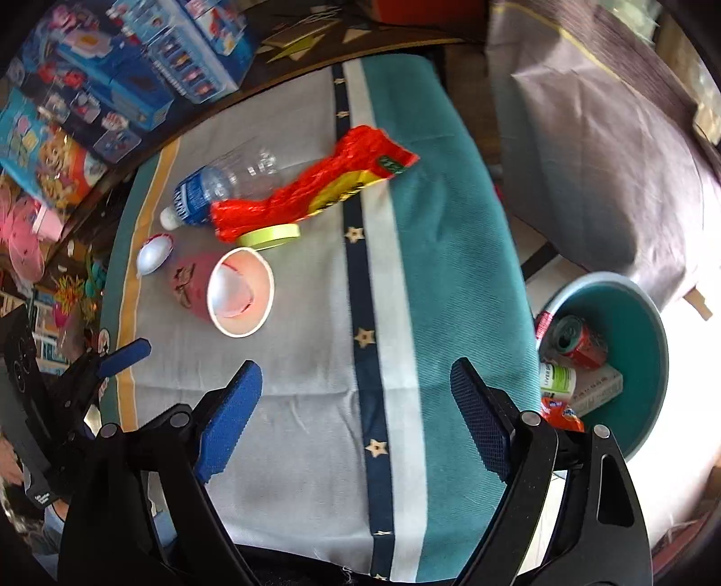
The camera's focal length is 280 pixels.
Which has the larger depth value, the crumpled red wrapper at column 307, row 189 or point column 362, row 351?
the crumpled red wrapper at column 307, row 189

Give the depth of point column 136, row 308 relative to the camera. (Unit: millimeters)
301 mm

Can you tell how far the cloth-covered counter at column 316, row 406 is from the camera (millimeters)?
210 mm

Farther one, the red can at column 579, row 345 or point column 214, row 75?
point column 214, row 75

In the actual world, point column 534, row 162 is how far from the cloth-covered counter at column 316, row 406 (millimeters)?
439 mm

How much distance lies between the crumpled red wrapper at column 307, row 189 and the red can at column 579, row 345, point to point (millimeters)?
378 mm

